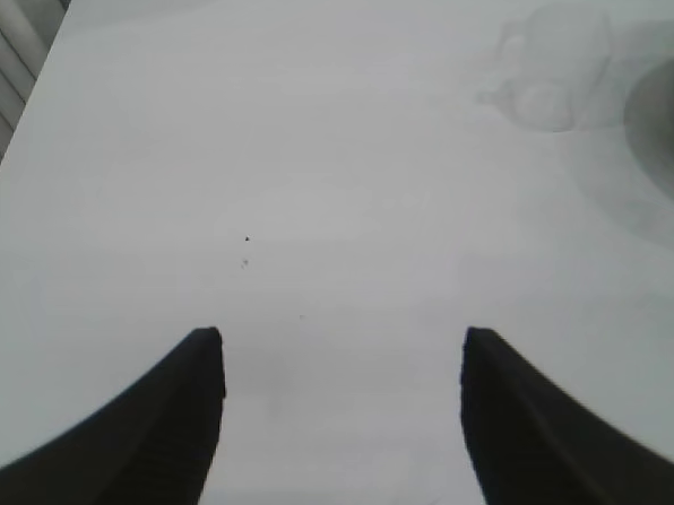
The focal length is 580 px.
The z-distance from the camera to pixel (378, 103) is 45.6 cm.
Of pixel (94, 193) and pixel (506, 362), the one in front from the camera's view is pixel (506, 362).
Straight-line distance, pixel (20, 323) to pixel (103, 131): 16.0 cm.
The z-distance from the camera to pixel (103, 131) is 44.2 cm.
